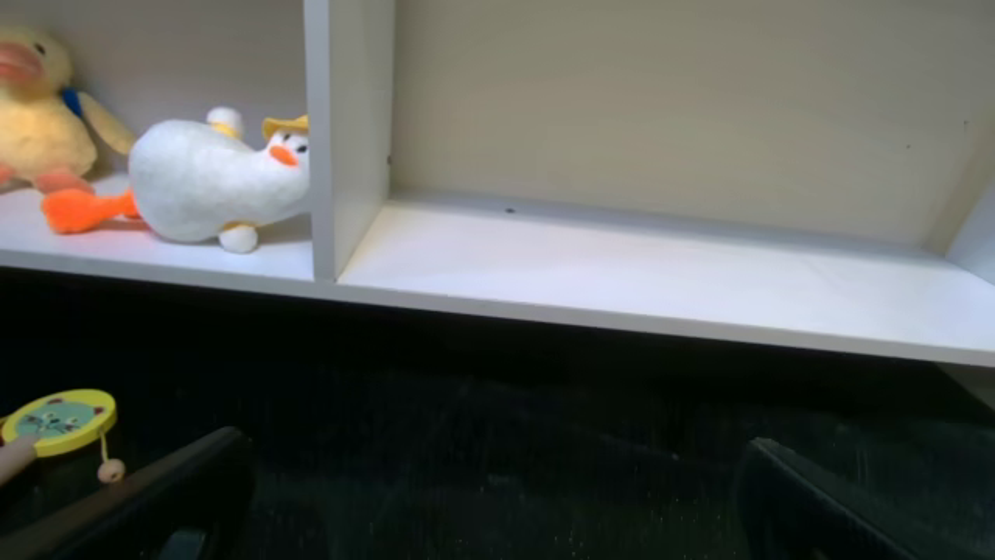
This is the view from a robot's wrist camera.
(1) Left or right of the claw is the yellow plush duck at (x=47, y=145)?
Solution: left
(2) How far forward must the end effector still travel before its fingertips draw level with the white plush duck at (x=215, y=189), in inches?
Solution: about 8.6 inches
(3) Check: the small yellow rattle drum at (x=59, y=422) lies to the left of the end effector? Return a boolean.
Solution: true
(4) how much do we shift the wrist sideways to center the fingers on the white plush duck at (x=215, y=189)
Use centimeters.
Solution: left: 17.2 centimeters
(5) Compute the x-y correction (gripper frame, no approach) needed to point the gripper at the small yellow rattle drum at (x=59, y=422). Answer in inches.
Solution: left: 9.7 inches and down: 5.0 inches
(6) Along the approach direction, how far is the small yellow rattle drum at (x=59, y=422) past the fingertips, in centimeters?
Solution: about 13.4 centimeters
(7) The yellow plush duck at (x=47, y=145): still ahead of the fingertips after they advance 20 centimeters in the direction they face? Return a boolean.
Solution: true
